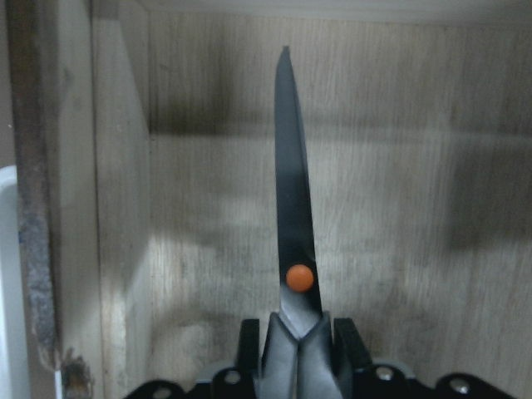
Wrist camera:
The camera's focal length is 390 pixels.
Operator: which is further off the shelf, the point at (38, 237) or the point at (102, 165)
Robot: point at (38, 237)
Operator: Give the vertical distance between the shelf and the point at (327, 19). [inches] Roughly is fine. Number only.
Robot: 0
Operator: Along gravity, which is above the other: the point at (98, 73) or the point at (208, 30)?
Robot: point at (98, 73)
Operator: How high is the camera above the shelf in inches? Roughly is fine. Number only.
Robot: 7
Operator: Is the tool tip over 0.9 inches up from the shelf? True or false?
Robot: True.
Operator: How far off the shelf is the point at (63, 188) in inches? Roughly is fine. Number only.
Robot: 2
